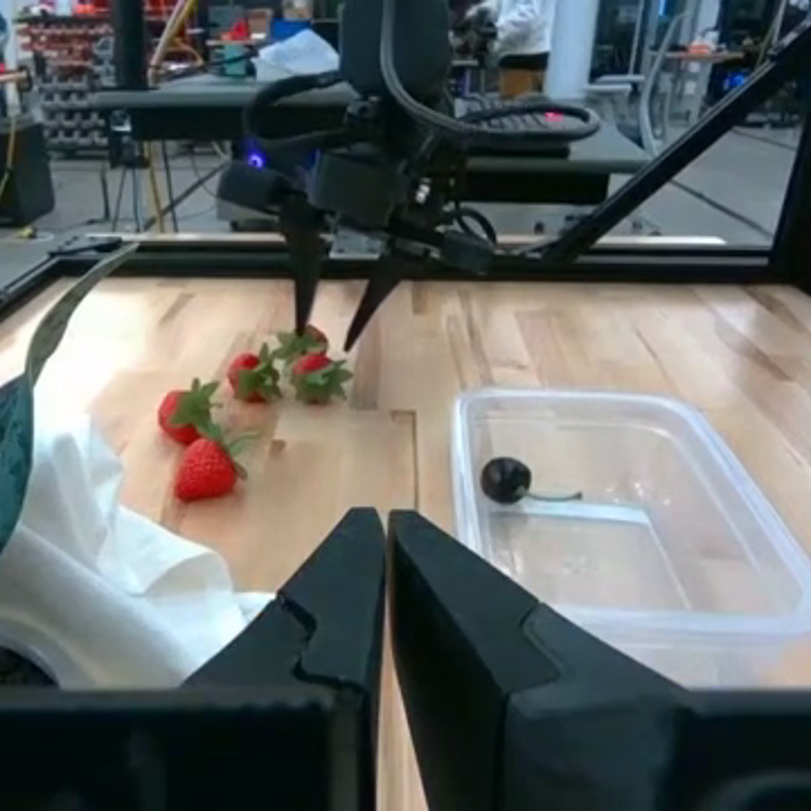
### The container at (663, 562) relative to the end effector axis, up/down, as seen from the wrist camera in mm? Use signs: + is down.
136

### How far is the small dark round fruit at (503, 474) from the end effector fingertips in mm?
301

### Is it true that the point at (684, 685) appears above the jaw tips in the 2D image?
no

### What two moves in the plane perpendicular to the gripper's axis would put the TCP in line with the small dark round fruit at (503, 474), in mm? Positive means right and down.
[90, 111]

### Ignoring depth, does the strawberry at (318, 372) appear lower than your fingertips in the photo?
no

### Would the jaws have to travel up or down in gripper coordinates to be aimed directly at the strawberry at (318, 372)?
down

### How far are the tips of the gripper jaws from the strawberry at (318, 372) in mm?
402

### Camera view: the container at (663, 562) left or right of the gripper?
right

